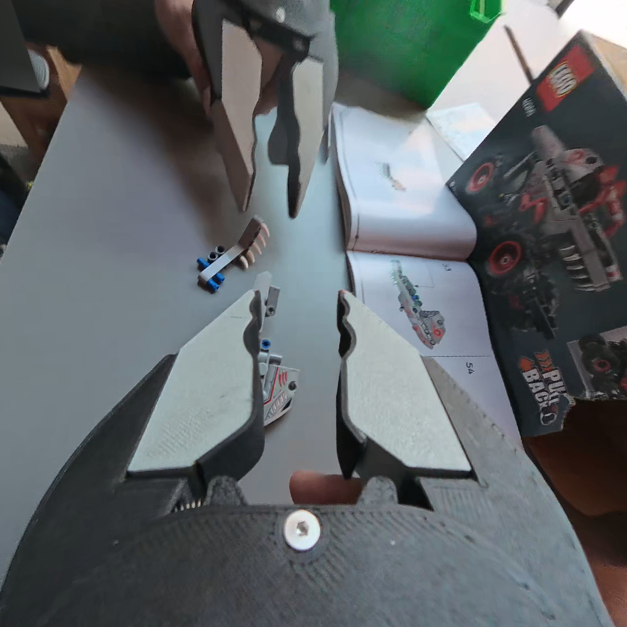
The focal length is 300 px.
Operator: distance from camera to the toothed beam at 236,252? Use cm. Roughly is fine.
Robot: 23
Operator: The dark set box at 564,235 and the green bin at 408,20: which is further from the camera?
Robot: green bin
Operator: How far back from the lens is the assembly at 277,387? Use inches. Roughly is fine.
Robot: 8
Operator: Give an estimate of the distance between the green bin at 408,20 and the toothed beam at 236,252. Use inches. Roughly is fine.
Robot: 12
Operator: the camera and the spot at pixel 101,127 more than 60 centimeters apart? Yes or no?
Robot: No.
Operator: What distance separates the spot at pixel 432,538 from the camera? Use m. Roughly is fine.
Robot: 0.05
